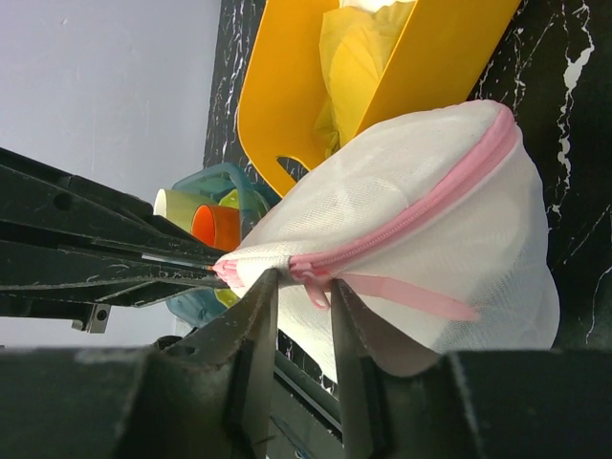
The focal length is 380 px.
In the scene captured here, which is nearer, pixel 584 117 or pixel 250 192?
pixel 584 117

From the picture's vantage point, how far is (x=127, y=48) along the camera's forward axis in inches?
30.10

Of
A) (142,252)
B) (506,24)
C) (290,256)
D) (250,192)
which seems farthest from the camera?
(250,192)

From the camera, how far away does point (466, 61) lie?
29.1cm

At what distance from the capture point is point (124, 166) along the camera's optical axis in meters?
0.804

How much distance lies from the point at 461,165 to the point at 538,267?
69 millimetres

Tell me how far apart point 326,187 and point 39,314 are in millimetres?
159

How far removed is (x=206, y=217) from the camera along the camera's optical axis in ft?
1.793

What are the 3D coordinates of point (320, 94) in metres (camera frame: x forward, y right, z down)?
(0.461, 0.014, -0.172)

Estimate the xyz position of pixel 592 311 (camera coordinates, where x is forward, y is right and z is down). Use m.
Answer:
(0.250, 0.191, 0.052)

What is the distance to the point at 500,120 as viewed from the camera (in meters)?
0.157

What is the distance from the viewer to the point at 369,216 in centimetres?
14.7

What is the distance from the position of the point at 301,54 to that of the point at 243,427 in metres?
0.430

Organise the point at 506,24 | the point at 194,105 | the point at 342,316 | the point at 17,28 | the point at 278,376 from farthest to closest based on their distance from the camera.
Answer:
the point at 194,105 > the point at 17,28 > the point at 278,376 > the point at 506,24 > the point at 342,316

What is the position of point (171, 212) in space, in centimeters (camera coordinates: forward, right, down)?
(66.1, -24.4, -3.7)

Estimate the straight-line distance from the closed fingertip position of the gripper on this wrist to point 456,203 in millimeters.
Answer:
69

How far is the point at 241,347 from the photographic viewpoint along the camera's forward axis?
7.4 centimetres

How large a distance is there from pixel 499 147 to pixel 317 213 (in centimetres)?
8.0

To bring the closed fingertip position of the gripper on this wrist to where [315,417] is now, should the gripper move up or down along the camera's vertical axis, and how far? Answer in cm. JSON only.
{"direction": "down", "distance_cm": 21.9}

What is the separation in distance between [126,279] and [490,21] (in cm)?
30.4

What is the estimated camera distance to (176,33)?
810 mm

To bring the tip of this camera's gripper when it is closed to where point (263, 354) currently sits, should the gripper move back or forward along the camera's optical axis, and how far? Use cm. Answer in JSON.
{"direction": "back", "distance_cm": 5.8}

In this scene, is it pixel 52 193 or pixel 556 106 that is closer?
pixel 52 193

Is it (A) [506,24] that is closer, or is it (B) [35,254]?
(B) [35,254]

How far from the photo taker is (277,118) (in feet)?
1.472

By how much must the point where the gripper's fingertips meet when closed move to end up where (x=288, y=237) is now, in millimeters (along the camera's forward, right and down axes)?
(10, -7, -18)
